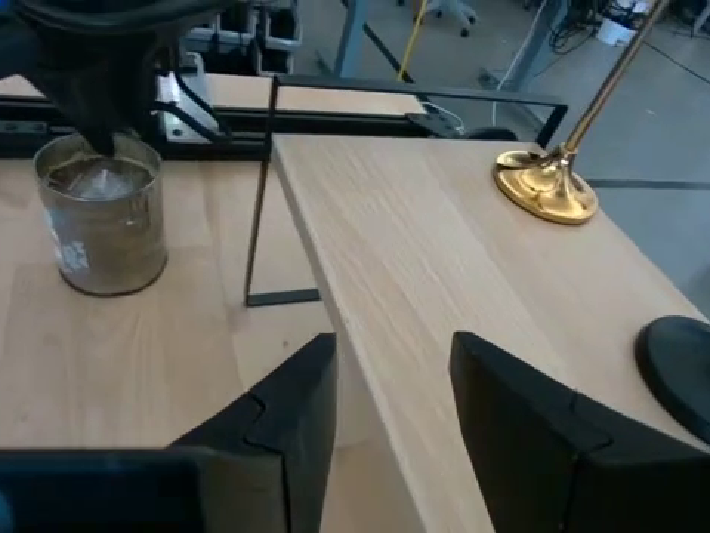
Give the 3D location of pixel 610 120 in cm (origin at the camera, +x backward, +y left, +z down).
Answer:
(-316.1, -168.2, -96.2)

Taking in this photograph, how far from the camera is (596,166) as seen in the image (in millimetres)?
2637

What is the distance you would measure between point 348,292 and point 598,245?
160 millimetres

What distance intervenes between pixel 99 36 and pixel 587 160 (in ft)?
9.364

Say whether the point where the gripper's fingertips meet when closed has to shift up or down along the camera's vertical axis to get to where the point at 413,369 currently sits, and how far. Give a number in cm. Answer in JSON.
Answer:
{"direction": "down", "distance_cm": 2.0}

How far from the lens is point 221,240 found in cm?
40.5

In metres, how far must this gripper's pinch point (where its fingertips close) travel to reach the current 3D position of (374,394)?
0.067

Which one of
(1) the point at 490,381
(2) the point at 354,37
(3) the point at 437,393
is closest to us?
(1) the point at 490,381

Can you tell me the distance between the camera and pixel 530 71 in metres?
2.791

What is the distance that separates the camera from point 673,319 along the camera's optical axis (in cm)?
23.2

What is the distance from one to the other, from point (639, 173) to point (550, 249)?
292.0cm

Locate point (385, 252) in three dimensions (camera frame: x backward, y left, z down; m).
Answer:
(-0.225, -0.014, -0.007)

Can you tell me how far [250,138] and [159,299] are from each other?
210 millimetres

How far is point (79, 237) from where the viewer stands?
29.9cm

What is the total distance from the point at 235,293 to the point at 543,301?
23.1 cm

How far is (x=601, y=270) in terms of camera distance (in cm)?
25.7

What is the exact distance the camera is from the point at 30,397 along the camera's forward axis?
0.914 ft

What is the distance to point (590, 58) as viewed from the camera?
4012 millimetres

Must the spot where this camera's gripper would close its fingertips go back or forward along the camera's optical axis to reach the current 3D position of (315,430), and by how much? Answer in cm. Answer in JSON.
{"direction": "back", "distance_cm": 3.3}

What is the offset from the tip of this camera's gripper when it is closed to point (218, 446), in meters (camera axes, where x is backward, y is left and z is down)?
(0.052, 0.025, 0.003)

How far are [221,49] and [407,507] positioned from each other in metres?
2.123

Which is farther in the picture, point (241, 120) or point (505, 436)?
point (241, 120)

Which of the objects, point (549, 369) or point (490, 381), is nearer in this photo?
point (490, 381)

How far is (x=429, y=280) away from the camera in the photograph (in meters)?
0.218

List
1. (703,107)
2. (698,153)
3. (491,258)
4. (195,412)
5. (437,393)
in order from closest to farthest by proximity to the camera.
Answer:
(437,393)
(491,258)
(195,412)
(698,153)
(703,107)

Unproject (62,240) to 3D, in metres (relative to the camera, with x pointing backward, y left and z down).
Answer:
(-0.304, 0.189, -0.017)

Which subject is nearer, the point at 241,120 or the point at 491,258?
the point at 491,258
